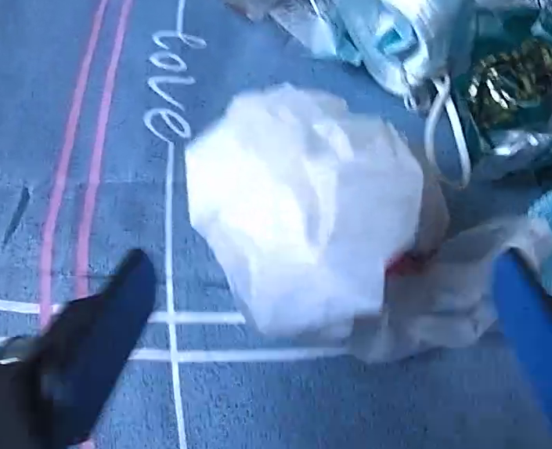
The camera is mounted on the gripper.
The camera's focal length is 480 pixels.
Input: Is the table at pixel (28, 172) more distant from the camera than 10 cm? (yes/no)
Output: Yes.
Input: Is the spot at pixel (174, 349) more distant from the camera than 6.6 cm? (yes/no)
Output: Yes.
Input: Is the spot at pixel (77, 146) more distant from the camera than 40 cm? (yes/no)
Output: No.
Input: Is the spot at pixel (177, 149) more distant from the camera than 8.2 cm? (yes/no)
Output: Yes.
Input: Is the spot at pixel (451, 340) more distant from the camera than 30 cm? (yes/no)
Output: No.
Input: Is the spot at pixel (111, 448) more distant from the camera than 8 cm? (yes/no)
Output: Yes.
